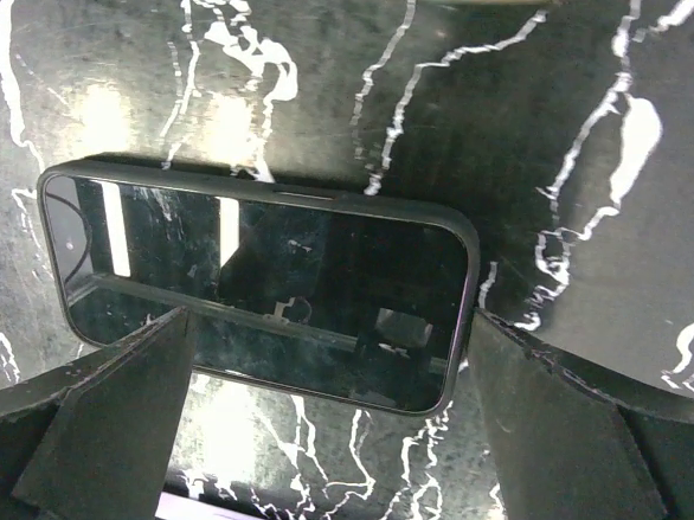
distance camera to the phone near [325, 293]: 15.2 cm
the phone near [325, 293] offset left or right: 0.1 cm left
